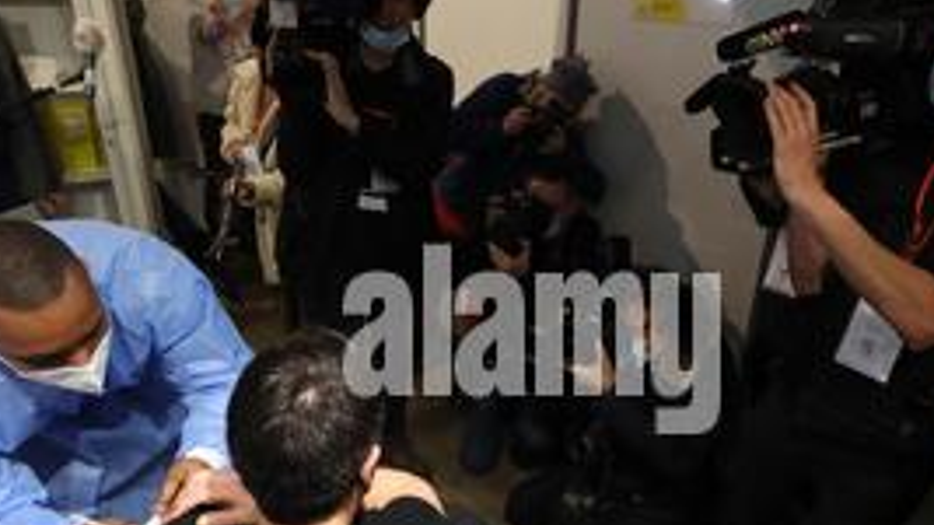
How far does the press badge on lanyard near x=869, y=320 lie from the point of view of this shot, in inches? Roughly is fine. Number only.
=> 62
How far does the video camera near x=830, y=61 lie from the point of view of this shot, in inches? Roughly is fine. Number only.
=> 59
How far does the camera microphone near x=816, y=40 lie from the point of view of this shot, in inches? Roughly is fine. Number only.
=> 57
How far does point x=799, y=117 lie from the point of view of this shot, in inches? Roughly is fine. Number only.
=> 57
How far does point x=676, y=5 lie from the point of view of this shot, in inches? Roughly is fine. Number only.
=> 101
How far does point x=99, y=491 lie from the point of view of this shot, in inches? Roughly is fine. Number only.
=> 65
